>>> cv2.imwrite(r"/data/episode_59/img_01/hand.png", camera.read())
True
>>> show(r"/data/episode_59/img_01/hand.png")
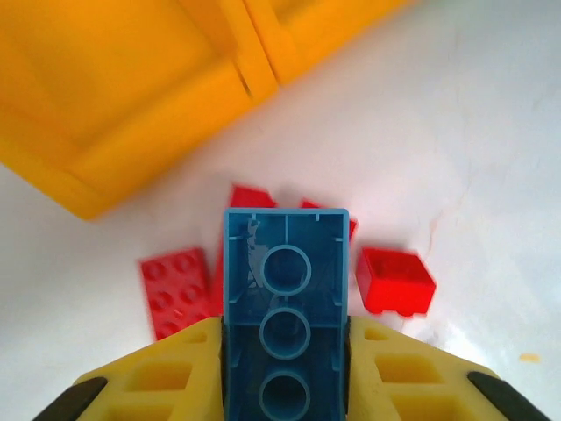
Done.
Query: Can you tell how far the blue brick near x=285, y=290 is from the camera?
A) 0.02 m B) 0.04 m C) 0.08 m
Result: C
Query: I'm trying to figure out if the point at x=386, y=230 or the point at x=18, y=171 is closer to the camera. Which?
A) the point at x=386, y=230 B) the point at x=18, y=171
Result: B
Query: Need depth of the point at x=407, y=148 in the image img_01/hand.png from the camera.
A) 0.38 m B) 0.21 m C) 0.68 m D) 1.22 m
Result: B
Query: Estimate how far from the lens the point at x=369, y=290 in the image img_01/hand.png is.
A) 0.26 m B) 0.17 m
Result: B
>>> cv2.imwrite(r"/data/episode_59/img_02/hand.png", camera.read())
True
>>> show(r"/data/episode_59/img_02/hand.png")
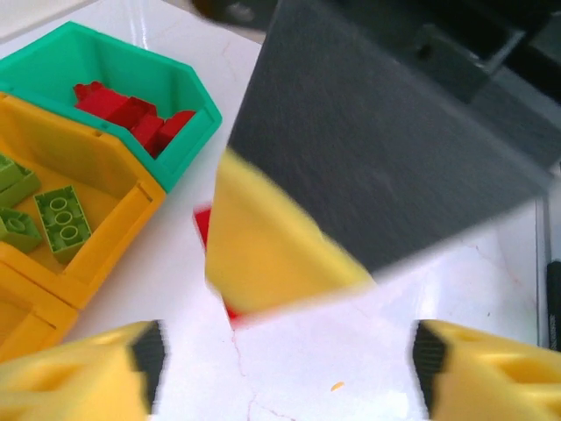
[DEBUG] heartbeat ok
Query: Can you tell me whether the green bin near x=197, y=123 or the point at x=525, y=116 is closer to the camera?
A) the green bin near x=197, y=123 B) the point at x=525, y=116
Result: B
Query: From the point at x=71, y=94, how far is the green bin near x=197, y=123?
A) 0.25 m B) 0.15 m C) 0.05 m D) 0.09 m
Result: B
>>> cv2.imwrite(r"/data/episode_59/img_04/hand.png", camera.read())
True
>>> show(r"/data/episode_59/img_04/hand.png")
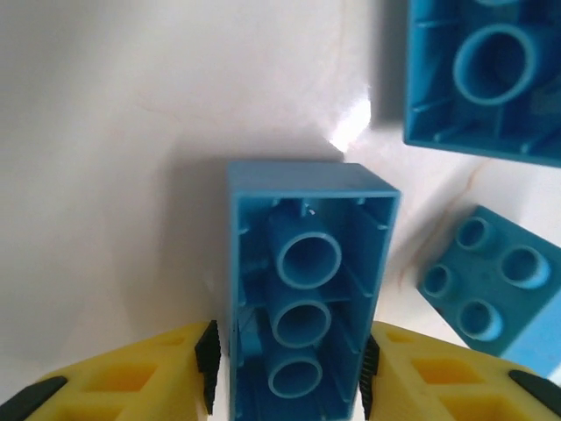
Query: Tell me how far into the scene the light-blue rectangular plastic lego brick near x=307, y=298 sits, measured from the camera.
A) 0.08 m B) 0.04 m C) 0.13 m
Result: A
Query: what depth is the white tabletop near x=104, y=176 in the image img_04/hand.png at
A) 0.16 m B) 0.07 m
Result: B
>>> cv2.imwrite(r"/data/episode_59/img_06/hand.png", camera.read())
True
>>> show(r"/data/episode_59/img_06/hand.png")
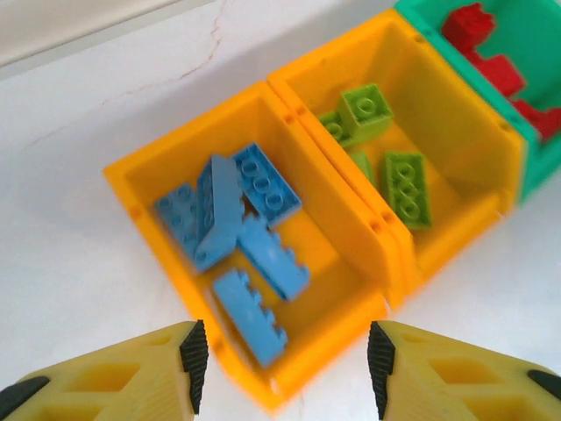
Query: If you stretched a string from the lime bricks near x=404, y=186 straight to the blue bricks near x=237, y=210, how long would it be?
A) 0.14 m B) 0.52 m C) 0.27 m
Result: A
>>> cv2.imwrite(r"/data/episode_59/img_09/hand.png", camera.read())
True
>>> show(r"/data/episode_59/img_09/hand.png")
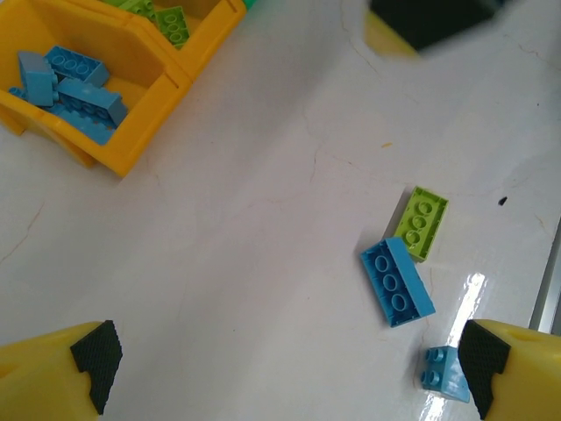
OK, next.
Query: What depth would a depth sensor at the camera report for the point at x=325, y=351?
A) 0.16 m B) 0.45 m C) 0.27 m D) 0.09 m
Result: C
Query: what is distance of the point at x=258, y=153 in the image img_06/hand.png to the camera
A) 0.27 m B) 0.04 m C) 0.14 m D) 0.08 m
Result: A
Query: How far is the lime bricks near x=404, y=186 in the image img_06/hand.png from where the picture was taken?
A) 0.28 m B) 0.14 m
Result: A
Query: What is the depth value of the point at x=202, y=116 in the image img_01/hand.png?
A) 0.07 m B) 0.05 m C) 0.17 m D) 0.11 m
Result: C
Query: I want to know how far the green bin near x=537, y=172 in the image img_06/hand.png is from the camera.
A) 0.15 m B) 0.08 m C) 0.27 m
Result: C
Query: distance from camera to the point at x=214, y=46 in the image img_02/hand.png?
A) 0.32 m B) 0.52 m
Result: B
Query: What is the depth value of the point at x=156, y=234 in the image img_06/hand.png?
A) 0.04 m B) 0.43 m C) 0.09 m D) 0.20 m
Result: D
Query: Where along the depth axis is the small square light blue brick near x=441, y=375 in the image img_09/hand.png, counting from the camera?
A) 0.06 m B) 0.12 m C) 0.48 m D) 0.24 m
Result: D
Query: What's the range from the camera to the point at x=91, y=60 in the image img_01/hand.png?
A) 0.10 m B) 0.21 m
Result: B
